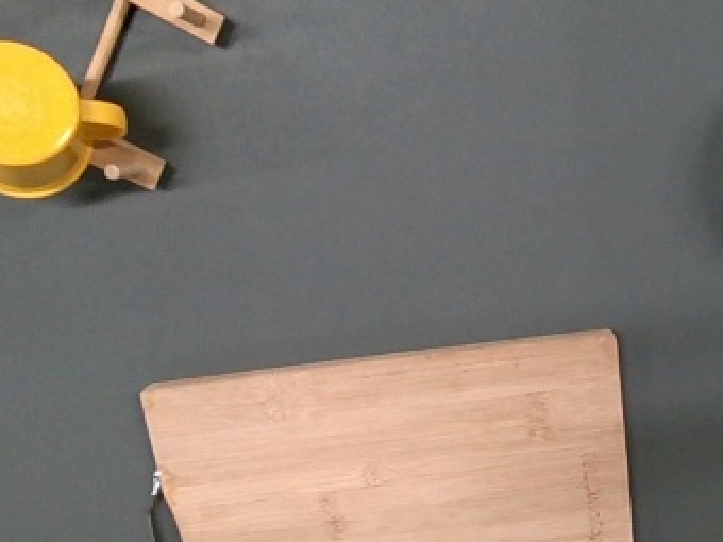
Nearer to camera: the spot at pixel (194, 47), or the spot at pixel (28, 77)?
the spot at pixel (28, 77)

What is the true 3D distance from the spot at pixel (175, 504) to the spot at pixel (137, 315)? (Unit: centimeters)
approx. 13.8 centimetres

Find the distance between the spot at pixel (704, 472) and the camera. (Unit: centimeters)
approx. 56.0 centimetres

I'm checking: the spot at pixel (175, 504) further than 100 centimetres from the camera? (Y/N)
N

